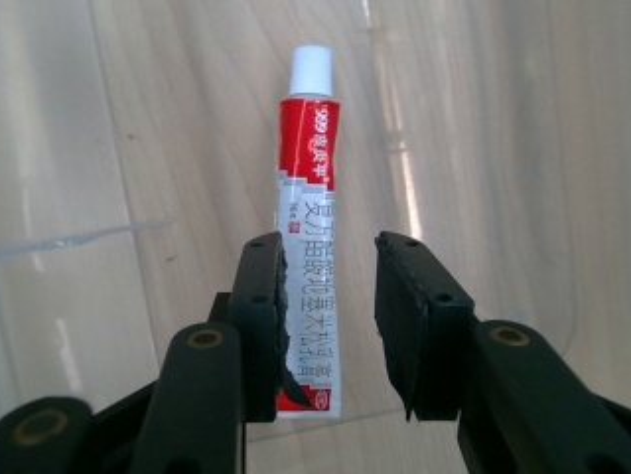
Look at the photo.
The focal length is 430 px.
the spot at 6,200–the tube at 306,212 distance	10.8 cm
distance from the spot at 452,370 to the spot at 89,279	13.4 cm
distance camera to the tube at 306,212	14.3 cm
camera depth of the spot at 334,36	16.1 cm
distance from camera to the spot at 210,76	15.5 cm
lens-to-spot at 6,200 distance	14.7 cm
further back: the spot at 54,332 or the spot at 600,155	The spot at 600,155
